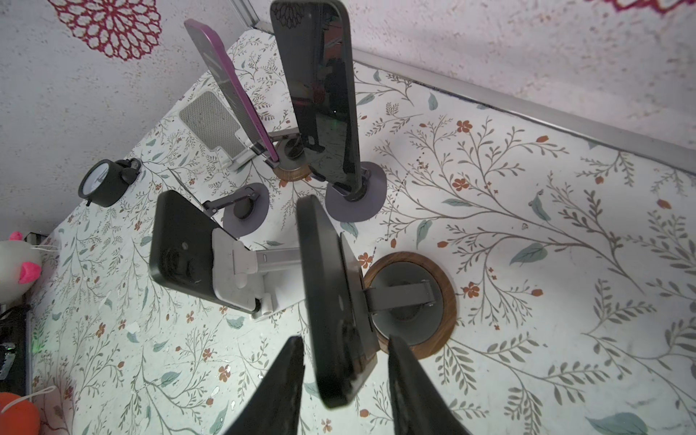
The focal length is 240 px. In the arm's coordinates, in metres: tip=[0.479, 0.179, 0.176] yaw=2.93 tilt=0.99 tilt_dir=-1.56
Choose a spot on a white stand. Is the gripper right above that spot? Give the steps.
White stand: at (244, 263)
Spot straight below the gripper: (343, 349)
Error right in the image ≈ -0.127 m
Error up in the image ≈ 0.068 m
Image right, in the arm's axes = (cos(yaw), sin(yaw)) = (cos(2.93), sin(2.93)) = (-0.978, 0.210)
Image up, in the arm's axes = (-sin(yaw), cos(yaw)) = (-0.210, -0.978)
Move = error right · image right + error up · image up = -0.127 · (-0.978, 0.210) + 0.068 · (-0.210, -0.978) = (0.110, -0.093) m
Target = tip + move = (0.479, 0.179) + (0.110, -0.093) = (0.589, 0.086) m
Distance to move = √(0.110² + (-0.093)²) = 0.144 m
Lined up (within 0.02 m)? 0.144 ≥ 0.02, so no
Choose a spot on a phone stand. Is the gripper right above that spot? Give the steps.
Phone stand: at (414, 323)
Spot straight below the gripper: (343, 349)
Error right in the image ≈ 0.017 m
Error up in the image ≈ 0.019 m
Image right, in the arm's axes = (cos(yaw), sin(yaw)) = (cos(2.93), sin(2.93)) = (-0.978, 0.210)
Image up, in the arm's axes = (-sin(yaw), cos(yaw)) = (-0.210, -0.978)
Move = error right · image right + error up · image up = 0.017 · (-0.978, 0.210) + 0.019 · (-0.210, -0.978) = (-0.021, -0.015) m
Target = tip + move = (0.479, 0.179) + (-0.021, -0.015) = (0.458, 0.164) m
Distance to move = √((-0.021)² + (-0.015)²) = 0.026 m
Lined up (within 0.02 m)? 0.026 ≥ 0.02, so no
